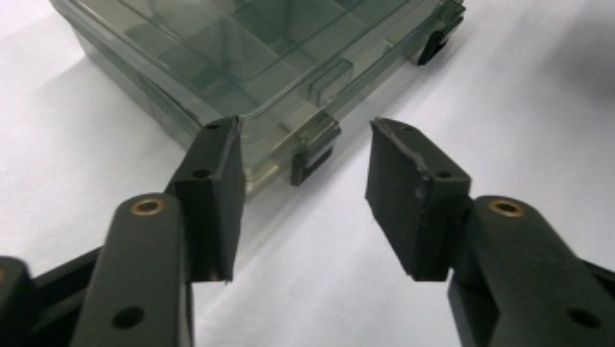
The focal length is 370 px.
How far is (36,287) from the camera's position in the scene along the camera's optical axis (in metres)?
0.063

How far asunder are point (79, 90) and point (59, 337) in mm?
165

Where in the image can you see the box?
[265,45]

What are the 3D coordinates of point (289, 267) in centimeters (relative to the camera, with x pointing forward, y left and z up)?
(16.6, 0.8, -4.2)

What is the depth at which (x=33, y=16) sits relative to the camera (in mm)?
205

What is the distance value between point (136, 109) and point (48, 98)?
0.044m

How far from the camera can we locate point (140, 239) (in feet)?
0.220

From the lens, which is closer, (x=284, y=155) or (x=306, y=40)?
(x=284, y=155)

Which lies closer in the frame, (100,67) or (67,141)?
(67,141)

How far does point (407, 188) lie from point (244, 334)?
9.9 centimetres

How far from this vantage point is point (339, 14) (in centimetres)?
19.2

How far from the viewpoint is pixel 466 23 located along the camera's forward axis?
267mm

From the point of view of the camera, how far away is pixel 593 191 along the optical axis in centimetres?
21.7

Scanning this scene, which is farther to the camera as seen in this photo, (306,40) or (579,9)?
(579,9)

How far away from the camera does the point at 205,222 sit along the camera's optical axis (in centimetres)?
8.2

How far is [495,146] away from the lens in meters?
0.220

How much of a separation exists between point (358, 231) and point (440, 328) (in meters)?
0.055

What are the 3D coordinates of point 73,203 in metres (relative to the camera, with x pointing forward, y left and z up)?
(0.161, 0.105, -0.013)
